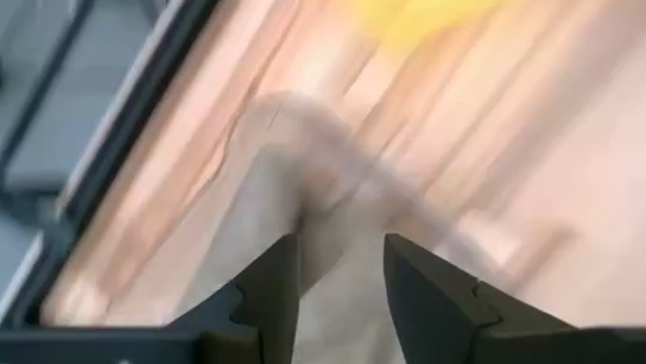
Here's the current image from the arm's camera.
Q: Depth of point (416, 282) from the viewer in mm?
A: 81 mm
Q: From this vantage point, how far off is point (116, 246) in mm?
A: 328 mm
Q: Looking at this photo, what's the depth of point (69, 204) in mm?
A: 321 mm
